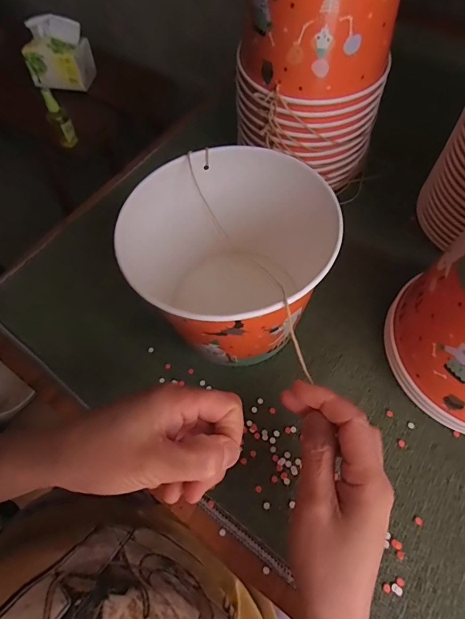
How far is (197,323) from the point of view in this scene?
0.28 m

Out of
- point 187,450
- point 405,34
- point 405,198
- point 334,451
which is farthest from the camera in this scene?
point 405,34

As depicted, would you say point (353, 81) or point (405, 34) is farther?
point (405, 34)

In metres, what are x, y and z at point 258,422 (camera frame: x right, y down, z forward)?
(0.024, 0.103, 0.345)

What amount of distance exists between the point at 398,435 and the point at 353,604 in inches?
6.21

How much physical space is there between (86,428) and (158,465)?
45 mm

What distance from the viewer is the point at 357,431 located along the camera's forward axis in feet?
0.76

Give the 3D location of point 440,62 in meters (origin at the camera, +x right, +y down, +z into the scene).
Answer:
(0.384, -0.458, 0.700)

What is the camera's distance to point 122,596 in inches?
10.06

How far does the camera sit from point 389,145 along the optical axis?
2.719 ft

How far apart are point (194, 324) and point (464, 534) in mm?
266

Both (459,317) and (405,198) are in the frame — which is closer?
(459,317)

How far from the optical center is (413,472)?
0.32 m

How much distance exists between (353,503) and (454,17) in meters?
0.81

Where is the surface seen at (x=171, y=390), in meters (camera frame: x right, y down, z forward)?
(-0.035, 0.047, 0.222)

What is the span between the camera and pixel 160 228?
1.120 ft

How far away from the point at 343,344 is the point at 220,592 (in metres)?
0.26

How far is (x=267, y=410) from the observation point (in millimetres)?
350

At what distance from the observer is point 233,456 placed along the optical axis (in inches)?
8.79

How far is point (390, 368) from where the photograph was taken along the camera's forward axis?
0.36m

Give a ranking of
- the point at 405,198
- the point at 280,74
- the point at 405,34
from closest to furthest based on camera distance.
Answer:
the point at 280,74 < the point at 405,198 < the point at 405,34

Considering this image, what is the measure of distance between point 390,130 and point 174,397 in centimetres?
81.7

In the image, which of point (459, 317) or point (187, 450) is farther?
point (459, 317)
